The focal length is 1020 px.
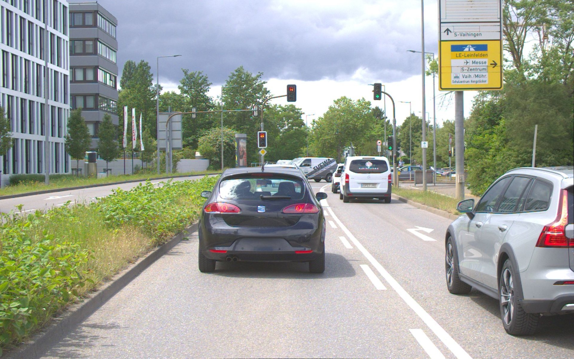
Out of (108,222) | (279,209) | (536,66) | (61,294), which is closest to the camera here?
(61,294)

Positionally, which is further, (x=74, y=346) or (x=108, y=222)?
(x=108, y=222)

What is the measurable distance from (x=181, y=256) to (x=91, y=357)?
27.6ft

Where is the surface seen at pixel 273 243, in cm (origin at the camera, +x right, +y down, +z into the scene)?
(-15, 85, 1312)

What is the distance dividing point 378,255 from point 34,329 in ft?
33.4

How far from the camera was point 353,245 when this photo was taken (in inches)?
754

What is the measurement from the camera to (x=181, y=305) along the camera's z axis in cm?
1096

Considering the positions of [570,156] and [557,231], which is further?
[570,156]

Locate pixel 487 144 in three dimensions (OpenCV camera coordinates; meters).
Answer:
(11.70, -1.80, 59.18)

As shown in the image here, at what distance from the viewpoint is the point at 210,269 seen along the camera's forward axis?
13518mm

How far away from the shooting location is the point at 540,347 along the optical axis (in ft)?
28.0

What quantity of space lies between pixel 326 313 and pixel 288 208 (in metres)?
2.92

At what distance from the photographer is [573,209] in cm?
817

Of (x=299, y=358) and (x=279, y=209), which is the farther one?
(x=279, y=209)

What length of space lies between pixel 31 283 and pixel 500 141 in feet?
163

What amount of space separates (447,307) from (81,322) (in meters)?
3.90

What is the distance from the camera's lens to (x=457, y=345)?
8644mm

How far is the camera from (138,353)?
27.0 ft

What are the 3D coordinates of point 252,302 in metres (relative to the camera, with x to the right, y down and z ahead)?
(-0.36, 1.36, 11.13)

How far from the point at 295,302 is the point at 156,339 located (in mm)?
2700

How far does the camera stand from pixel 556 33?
54.9 metres

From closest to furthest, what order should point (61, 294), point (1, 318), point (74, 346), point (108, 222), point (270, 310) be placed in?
1. point (1, 318)
2. point (61, 294)
3. point (74, 346)
4. point (270, 310)
5. point (108, 222)

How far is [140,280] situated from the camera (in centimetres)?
1291
